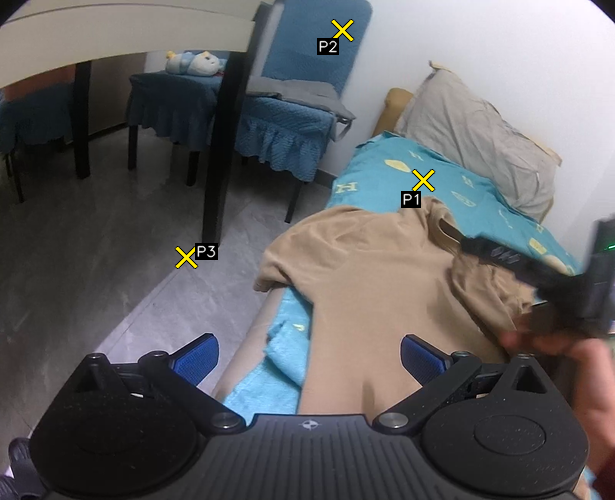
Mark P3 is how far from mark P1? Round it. about 67 cm
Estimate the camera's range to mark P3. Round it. about 78 cm
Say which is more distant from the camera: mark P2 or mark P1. mark P2
